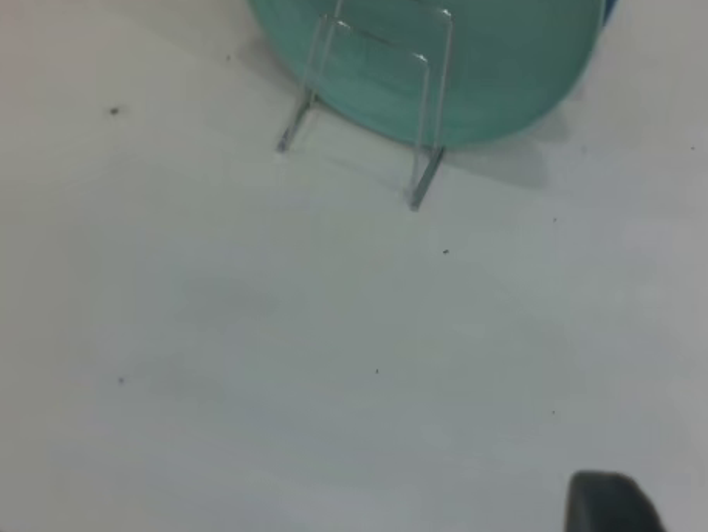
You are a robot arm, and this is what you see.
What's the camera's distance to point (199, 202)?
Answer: 512 millimetres
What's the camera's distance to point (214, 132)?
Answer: 541 millimetres
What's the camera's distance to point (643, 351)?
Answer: 496 millimetres
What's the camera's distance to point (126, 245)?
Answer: 491 millimetres
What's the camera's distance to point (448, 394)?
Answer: 467 millimetres
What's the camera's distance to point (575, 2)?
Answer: 454 millimetres
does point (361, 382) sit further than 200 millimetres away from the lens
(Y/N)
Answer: Y
